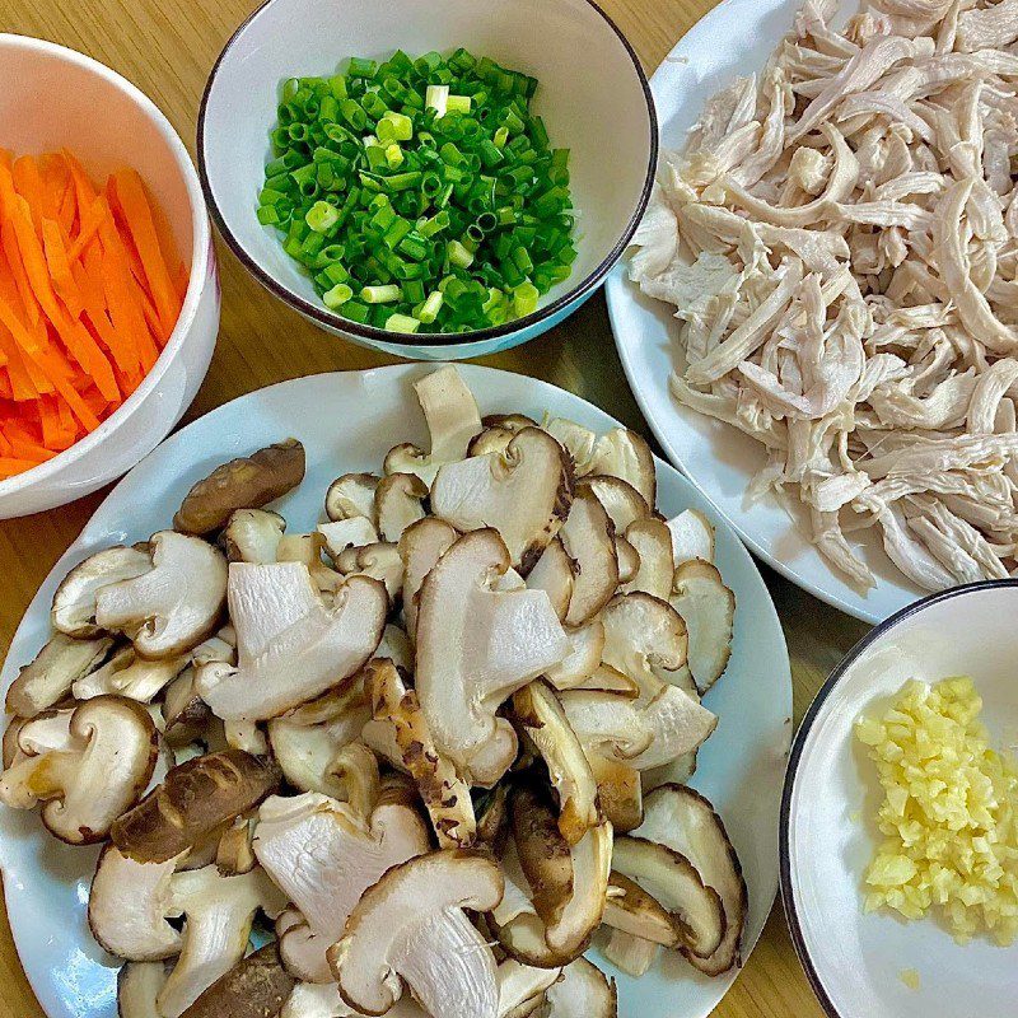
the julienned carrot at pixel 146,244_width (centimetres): 0.6
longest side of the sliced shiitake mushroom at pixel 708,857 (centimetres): 4.6
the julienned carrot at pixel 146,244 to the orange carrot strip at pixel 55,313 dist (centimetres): 3.1
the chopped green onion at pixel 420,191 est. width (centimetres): 7.7
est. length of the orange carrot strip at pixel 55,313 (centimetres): 5.5
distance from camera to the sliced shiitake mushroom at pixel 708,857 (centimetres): 38.1
